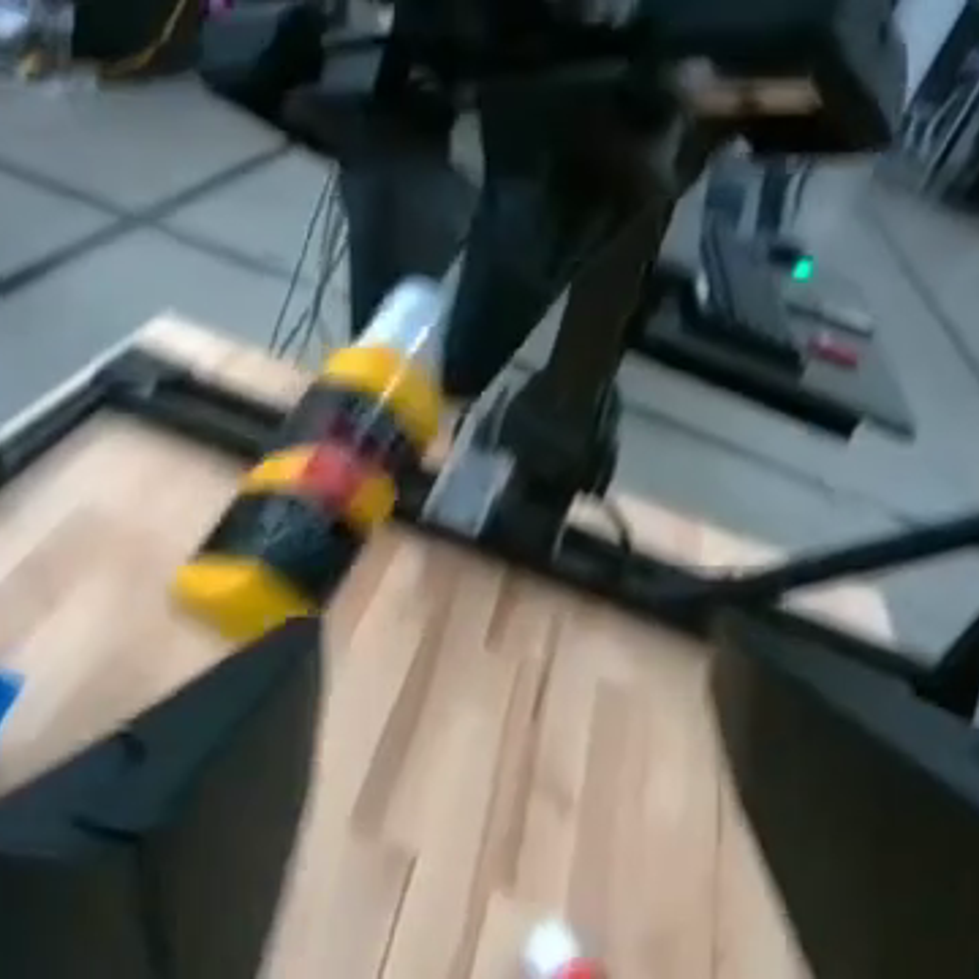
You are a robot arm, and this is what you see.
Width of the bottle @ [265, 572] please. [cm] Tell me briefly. Side to side, the width of the bottle @ [265, 572] is about 3.1 cm.
